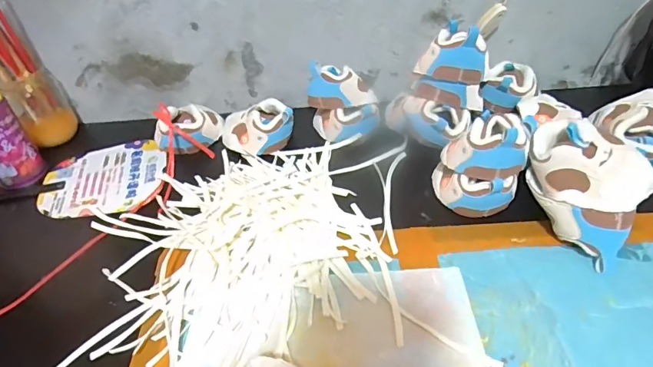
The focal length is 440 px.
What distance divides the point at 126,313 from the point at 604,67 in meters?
0.76

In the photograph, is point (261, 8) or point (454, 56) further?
point (261, 8)

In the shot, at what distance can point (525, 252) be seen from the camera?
46.7 centimetres

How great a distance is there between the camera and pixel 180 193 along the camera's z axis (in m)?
0.56

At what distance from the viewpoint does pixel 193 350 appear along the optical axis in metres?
0.40

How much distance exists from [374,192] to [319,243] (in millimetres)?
115

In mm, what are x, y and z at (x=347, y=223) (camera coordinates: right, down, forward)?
(24, 46, 498)

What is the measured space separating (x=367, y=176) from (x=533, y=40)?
347mm

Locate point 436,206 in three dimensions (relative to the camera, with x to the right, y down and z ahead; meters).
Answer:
(0.133, 0.027, 0.527)

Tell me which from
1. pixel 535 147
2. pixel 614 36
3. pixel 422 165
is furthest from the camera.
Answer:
pixel 614 36

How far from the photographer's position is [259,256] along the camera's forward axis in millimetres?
460

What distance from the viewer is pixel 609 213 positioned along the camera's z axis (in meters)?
0.42

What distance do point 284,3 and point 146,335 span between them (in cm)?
46.1

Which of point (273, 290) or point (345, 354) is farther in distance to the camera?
point (273, 290)

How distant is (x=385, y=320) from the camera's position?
41.1cm

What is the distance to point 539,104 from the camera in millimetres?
551

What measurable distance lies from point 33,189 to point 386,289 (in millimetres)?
516

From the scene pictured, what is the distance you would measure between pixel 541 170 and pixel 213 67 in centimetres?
48.7

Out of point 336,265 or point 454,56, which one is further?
point 454,56

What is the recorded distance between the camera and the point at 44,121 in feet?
2.21

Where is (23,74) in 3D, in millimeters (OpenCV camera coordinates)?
(-426, -153, 613)

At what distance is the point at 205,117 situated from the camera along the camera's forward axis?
63.9 cm

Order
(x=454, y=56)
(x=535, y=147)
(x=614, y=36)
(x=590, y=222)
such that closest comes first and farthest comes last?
(x=590, y=222)
(x=535, y=147)
(x=454, y=56)
(x=614, y=36)
